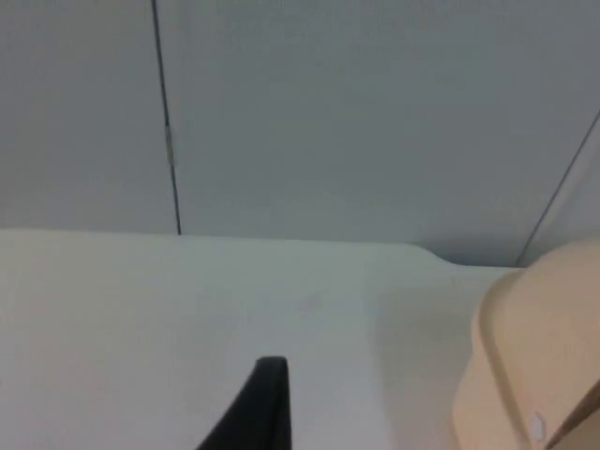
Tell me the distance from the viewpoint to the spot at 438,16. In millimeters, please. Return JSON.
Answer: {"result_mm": 463}
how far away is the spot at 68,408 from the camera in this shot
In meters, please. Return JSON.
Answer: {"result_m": 0.499}
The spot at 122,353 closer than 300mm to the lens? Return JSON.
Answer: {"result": false}
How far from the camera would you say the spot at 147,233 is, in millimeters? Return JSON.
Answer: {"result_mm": 644}
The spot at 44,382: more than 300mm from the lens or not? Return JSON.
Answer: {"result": true}
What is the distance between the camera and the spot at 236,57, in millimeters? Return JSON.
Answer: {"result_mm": 484}
